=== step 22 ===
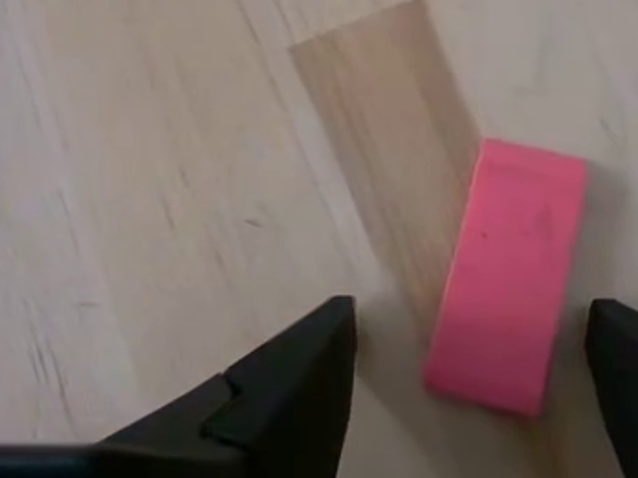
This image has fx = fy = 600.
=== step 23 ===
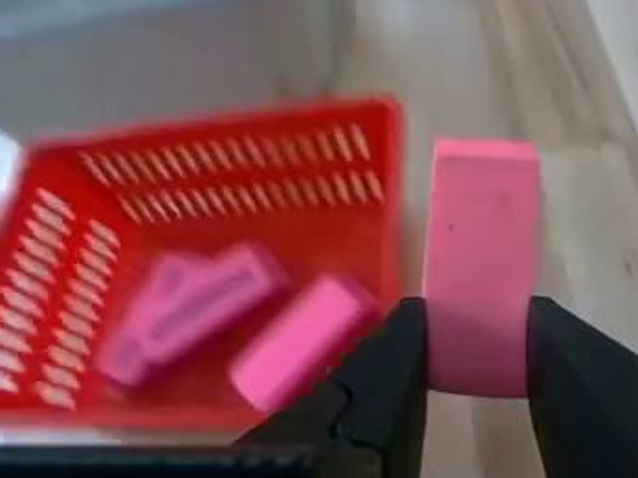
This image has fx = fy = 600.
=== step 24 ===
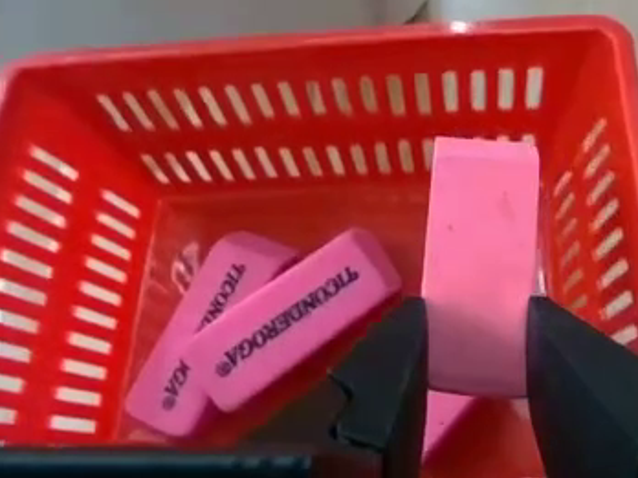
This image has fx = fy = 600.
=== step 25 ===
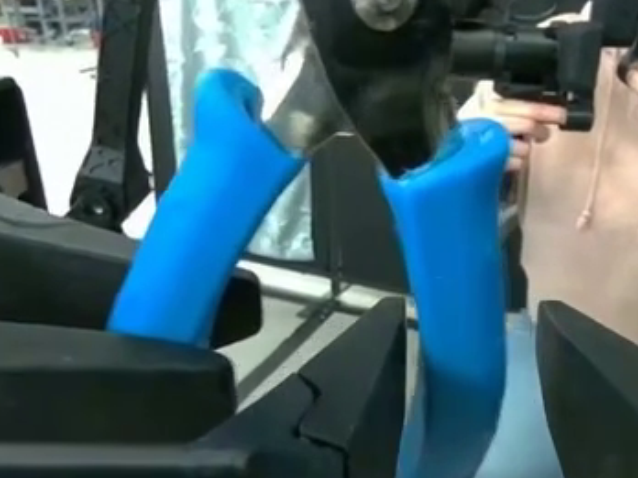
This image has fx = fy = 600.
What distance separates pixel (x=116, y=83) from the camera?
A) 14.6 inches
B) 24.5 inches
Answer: B
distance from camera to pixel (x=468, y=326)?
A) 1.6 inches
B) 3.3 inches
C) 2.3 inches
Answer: B
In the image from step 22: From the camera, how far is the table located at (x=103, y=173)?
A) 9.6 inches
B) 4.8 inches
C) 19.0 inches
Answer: B
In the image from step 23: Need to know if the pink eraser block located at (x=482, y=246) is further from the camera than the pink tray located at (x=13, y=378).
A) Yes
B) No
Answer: B
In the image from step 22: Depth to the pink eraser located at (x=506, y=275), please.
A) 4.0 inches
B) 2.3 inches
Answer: A
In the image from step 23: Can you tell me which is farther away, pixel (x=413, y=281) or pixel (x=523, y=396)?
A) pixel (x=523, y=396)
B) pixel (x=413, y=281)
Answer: B
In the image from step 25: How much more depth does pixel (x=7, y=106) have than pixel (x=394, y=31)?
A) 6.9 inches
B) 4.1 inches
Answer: B
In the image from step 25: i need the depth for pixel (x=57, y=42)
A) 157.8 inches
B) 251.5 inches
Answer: A
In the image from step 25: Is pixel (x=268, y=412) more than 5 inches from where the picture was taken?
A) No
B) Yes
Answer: A
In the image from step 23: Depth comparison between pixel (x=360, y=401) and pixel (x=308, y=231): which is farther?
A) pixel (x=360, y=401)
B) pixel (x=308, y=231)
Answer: B
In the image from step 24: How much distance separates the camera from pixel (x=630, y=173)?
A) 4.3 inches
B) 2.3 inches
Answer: A
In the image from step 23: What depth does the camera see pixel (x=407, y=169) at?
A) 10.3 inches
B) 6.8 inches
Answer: A
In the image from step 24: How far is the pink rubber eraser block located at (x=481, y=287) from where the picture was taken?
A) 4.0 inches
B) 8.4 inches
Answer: A
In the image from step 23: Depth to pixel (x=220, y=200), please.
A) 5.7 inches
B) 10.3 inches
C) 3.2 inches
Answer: B
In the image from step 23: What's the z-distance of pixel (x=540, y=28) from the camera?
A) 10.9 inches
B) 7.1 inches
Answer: A
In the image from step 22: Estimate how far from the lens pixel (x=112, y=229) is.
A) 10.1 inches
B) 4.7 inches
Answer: B
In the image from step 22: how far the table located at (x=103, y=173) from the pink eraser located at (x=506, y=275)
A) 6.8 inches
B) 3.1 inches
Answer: B
